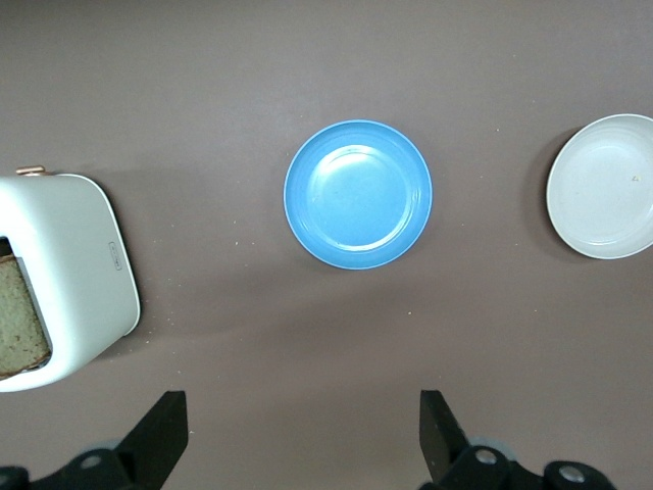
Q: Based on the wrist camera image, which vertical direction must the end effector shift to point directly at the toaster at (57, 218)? up
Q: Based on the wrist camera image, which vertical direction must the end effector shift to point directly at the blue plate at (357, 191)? up
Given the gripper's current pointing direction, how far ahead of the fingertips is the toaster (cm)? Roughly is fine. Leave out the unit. 26
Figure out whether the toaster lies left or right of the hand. left
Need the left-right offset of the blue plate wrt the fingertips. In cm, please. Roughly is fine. right 5
